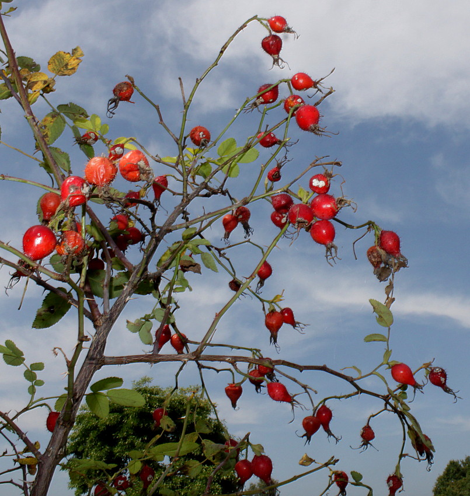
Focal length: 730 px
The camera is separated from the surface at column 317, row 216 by 18.0 inches.
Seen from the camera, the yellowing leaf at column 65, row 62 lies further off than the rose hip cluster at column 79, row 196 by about 2.7 inches.
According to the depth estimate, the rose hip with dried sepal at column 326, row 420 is 20.7 inches from the camera.
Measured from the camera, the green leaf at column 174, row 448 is 18.1 inches away.
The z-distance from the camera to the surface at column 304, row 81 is 20.2 inches.
